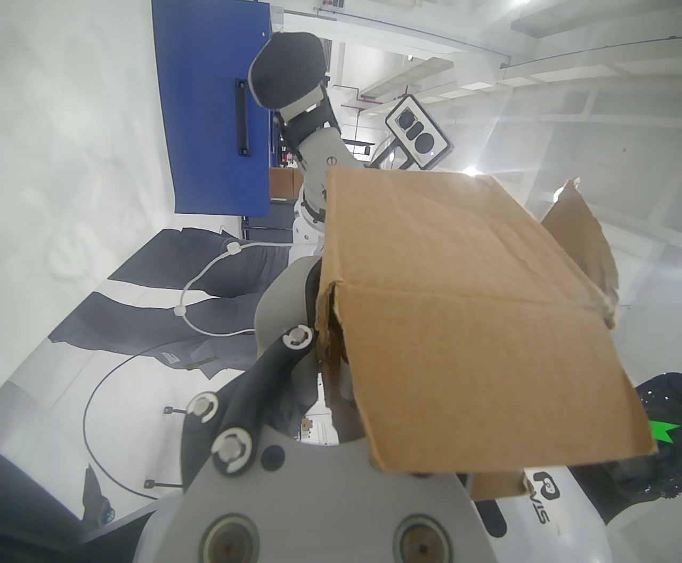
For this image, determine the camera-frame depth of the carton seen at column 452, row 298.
Approx. 7.7 cm
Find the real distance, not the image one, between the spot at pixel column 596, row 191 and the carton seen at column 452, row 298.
Approx. 596.1 cm
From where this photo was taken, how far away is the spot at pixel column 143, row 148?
Approx. 37.7 cm
